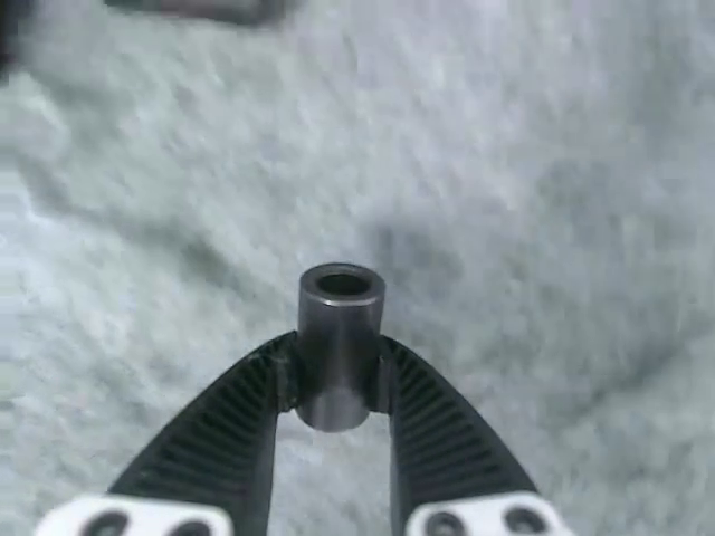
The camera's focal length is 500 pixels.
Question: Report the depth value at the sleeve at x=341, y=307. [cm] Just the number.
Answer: 10.6

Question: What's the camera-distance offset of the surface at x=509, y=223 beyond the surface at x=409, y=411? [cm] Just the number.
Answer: 3.7

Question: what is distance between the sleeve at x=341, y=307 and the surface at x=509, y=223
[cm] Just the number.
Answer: 5.9

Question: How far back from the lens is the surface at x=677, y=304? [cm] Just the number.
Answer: 14.6

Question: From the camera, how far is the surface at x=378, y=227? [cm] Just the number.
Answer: 13.7

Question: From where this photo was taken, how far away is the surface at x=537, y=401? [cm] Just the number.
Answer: 15.0

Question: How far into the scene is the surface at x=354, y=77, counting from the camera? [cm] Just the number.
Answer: 12.9

